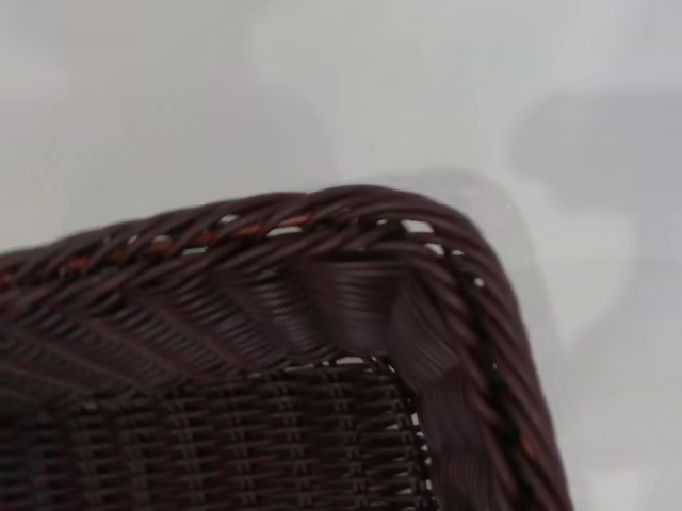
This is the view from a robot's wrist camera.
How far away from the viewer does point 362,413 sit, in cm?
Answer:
33.9 cm
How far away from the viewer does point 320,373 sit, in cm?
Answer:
34.3 cm
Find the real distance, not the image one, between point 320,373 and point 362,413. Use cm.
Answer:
3.1 cm
